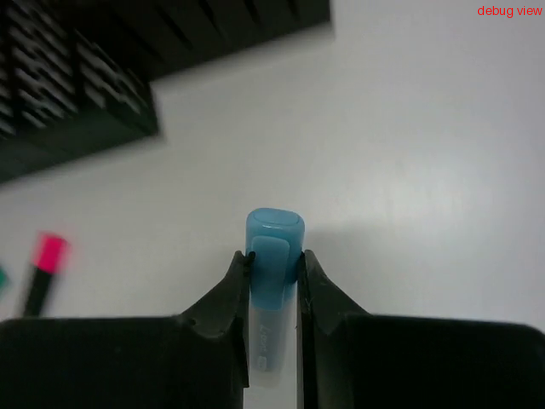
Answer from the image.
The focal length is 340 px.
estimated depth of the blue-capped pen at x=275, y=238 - 129 millimetres
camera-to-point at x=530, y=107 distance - 264 millimetres
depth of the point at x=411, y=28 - 284 millimetres
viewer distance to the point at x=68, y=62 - 253 millimetres
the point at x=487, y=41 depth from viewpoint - 272 millimetres
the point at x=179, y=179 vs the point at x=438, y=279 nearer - The point at x=438, y=279
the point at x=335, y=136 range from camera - 292 millimetres
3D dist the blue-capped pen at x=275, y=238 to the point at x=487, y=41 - 270 millimetres
